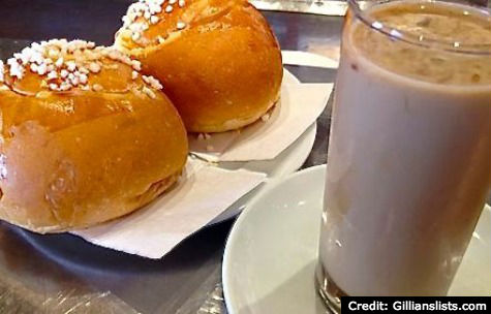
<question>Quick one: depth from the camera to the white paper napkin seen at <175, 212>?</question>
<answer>about 51.2 centimeters</answer>
